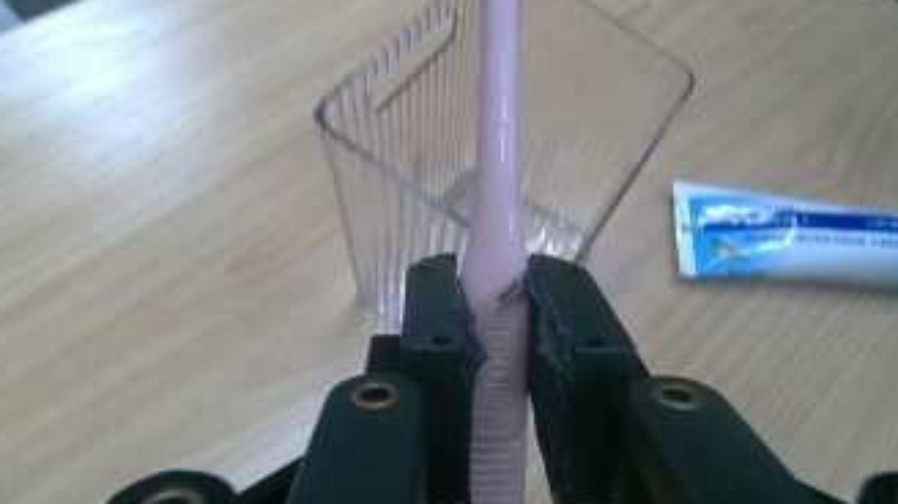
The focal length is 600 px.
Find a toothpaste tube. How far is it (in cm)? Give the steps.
Location: (751, 236)
Opposite edges: (851, 283), (856, 209)
Size in the image = √((856 − 851)² + (283 − 209)²) = 74 px
Real size ≈ 3.7 cm
Depth = focal length × real size / size in the image = 600 × 3.7 / 74 = 30.0 cm
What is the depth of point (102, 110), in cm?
31.4
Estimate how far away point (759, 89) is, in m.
0.37
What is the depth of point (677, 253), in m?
0.30
